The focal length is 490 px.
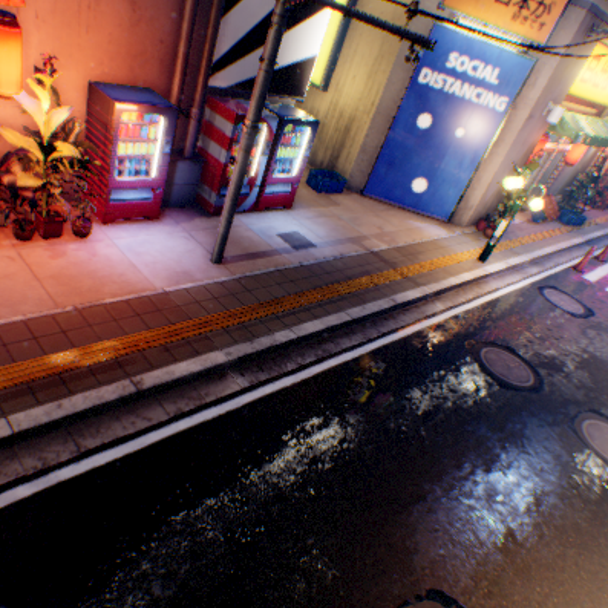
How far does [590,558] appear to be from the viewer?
6.19 meters

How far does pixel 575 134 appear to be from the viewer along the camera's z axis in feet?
47.1

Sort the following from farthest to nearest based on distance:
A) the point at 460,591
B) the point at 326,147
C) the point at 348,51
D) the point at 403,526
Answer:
1. the point at 326,147
2. the point at 348,51
3. the point at 403,526
4. the point at 460,591

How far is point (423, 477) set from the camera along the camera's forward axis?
20.9 ft

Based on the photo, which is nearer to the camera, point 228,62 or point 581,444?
point 581,444

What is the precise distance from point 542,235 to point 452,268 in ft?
22.9

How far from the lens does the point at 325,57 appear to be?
13.5 meters

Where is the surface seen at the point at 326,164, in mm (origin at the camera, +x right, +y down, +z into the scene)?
(613, -4022, 14515)

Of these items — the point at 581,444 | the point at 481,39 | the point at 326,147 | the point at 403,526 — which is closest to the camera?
the point at 403,526

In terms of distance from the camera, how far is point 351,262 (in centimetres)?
1046

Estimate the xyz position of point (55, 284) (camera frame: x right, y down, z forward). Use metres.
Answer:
(-3.50, -0.27, 6.72)

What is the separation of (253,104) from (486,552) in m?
6.59

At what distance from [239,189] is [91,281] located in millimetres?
2692

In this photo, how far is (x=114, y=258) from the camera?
25.3 ft

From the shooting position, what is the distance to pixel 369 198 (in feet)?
47.3

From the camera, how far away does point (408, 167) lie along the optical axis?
13732 mm

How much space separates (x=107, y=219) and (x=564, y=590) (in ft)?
27.5

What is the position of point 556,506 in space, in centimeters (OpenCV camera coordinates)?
(342, 277, 677)

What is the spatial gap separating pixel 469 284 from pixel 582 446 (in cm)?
485

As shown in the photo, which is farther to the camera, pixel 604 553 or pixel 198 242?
pixel 198 242

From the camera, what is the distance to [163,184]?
8742mm

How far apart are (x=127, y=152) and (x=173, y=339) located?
11.5 feet

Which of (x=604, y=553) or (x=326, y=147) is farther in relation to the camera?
(x=326, y=147)
